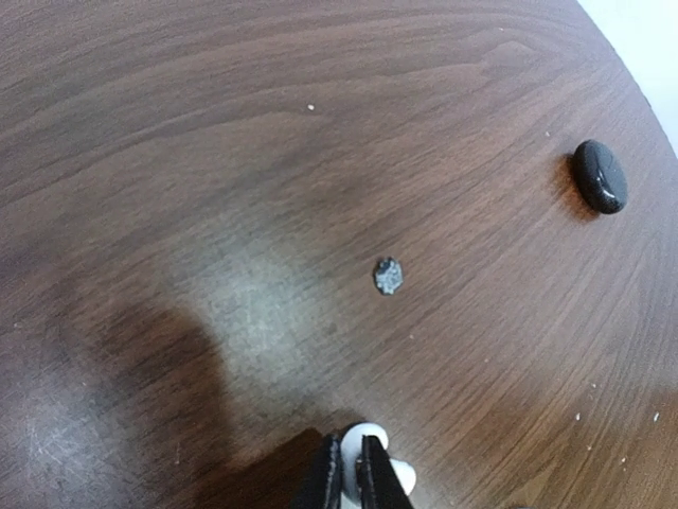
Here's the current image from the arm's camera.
<question>Give an estimate of the distance between pixel [135, 476] and pixel [358, 167]. I need it in centimeters. Just the number.</question>
<answer>12.7</answer>
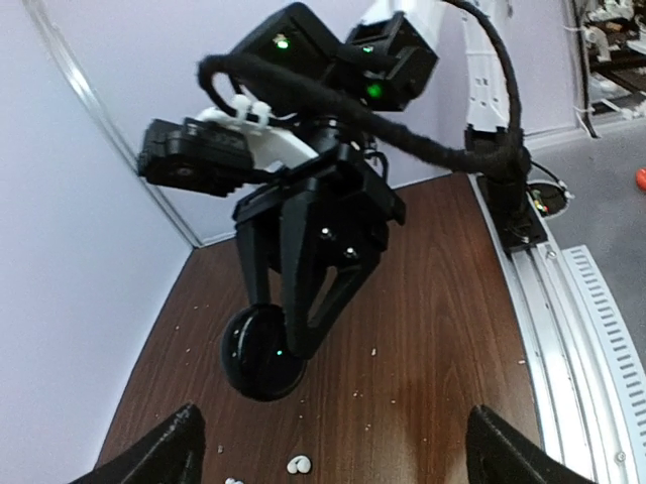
<question>Give an estimate of the distance between pixel [128, 390] and pixel [396, 218]. I need it in centimeters. Just the number.</question>
<answer>64.4</answer>
